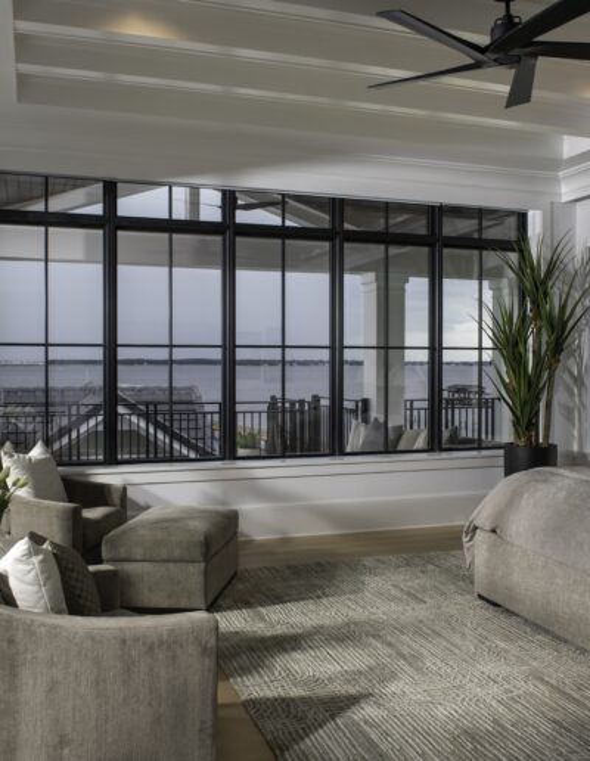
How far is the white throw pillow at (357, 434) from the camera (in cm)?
633.8
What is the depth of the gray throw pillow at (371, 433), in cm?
637.9
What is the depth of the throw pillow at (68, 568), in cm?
259.2
